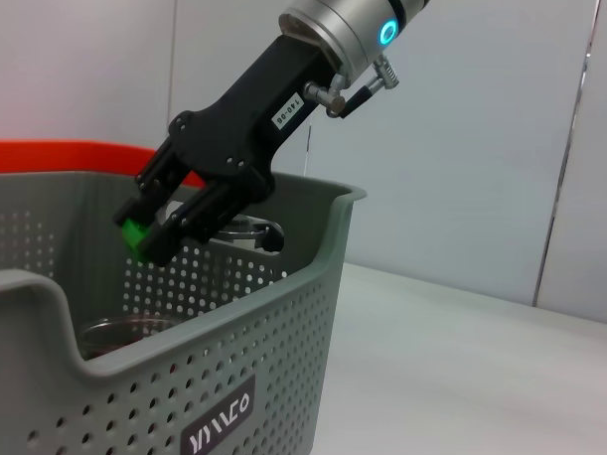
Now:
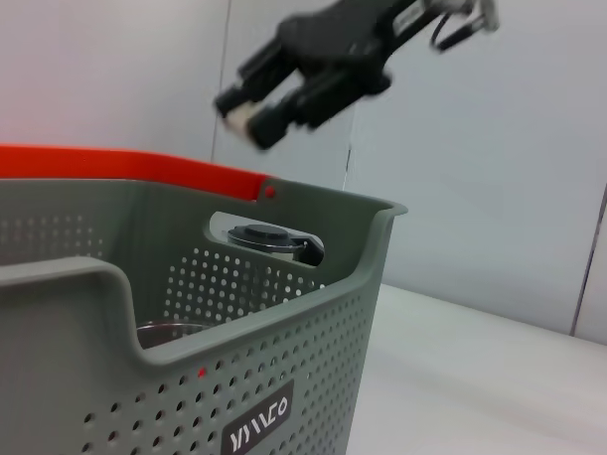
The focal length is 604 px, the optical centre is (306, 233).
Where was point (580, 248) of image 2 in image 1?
[539, 221]
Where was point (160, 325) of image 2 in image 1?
[116, 322]
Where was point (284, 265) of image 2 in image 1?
[245, 254]
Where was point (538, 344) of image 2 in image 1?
[501, 316]
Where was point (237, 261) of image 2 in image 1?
[197, 251]
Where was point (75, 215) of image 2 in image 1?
[23, 210]
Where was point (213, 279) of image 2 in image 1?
[172, 270]
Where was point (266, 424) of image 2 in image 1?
[228, 422]
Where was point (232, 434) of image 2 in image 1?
[192, 436]
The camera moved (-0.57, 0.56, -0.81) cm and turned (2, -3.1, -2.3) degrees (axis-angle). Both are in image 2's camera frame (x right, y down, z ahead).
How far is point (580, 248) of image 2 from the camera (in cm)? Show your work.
Match in image 1: (539, 221)
Lens distortion: small
Corrected for the turn = (539, 221) rotated by (-2, 3.1, 2.3) degrees = (577, 252)
Shift in y = 252 − 248 = 4 px, too small to triangulate
Depth ≈ 83.1 cm
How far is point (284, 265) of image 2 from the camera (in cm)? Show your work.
Match in image 1: (245, 254)
Lens distortion: small
Corrected for the turn = (245, 254) rotated by (-2, 3.1, 2.3) degrees = (277, 273)
Shift in y = 273 − 265 = 8 px, too small to triangulate
Depth ≈ 47.6 cm
